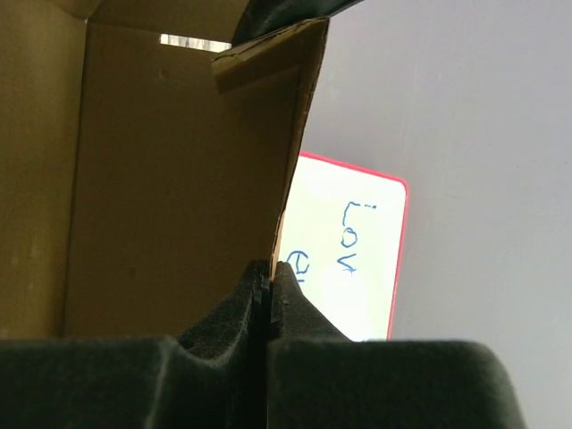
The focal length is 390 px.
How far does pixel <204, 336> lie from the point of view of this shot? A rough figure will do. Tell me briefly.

Pixel <204, 336> has a depth from the camera of 76 millimetres.

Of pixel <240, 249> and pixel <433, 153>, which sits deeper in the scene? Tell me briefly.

Of pixel <240, 249> and pixel <433, 153>, the camera is farther from pixel <433, 153>.

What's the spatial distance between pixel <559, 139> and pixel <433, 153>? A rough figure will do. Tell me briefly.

Taking depth into account, pixel <559, 139> and pixel <433, 153> are 179 millimetres apart.

